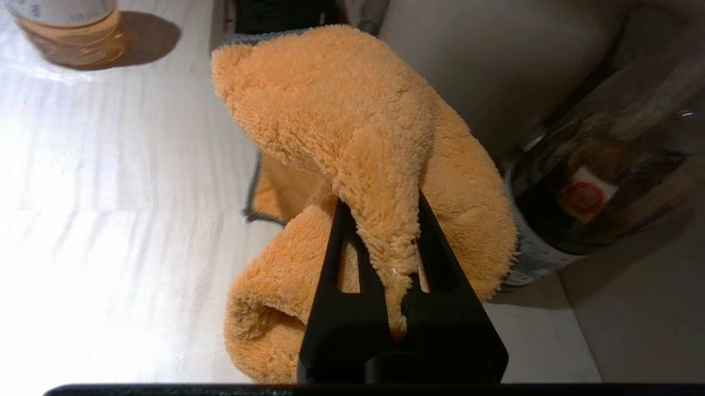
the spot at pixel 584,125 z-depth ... 14.9 cm
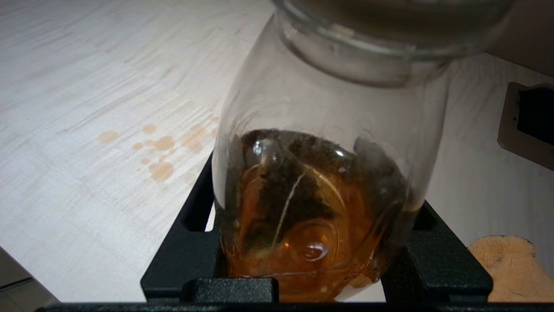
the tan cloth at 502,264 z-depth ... 18.6 cm
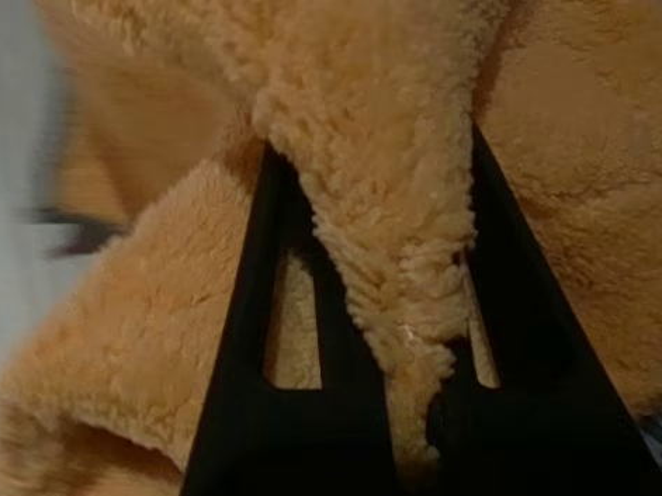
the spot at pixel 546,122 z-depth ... 12.3 cm
